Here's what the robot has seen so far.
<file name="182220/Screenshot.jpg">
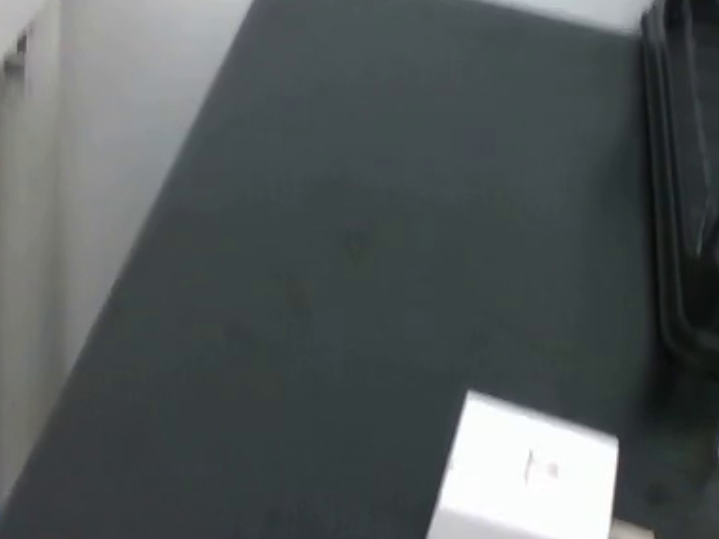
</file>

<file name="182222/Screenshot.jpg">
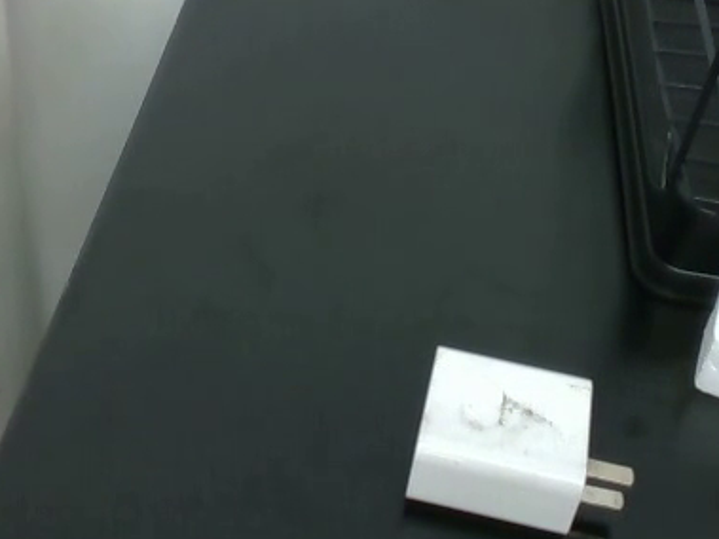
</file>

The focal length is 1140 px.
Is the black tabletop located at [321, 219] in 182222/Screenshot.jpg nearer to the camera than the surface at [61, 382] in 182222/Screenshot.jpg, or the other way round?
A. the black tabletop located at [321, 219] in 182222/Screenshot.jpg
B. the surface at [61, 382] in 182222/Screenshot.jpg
B.
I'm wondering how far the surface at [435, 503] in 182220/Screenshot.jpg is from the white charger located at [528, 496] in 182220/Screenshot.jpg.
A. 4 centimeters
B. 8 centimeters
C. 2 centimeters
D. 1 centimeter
A.
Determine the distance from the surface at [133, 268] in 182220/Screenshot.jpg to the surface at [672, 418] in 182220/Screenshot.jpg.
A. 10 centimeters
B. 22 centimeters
B.
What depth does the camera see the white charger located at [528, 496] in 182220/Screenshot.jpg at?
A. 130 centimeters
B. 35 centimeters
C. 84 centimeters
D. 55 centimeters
B.
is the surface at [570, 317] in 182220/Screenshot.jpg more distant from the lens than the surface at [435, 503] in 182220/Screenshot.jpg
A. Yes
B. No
A.
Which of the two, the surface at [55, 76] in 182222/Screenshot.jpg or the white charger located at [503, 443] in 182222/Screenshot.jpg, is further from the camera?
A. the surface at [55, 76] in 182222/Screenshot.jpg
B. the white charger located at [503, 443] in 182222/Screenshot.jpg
A.
